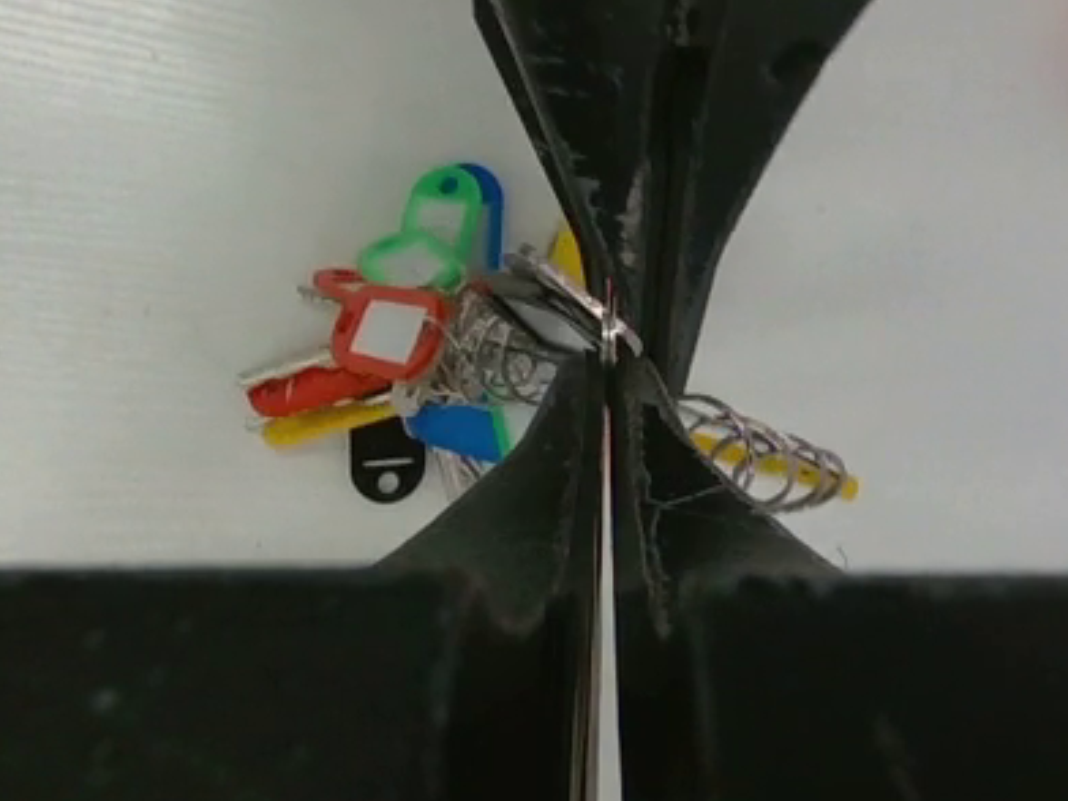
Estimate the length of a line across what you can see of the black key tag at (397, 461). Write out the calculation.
Actual span ≈ 2.1 cm
Edges: (352, 461), (426, 461)
Span in the image = 426 − 352 = 74 px
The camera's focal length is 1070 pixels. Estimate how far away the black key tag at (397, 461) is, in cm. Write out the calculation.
Distance = focal length × actual span / span in the image = 1070 × 2.1 / 74 = 30.4 cm
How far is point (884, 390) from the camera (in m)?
0.385
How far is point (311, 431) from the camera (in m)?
0.295
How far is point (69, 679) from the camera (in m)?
0.032
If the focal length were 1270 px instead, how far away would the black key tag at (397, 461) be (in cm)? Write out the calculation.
Distance = focal length × actual span / span in the image = 1270 × 2.1 / 74 = 36.0 cm
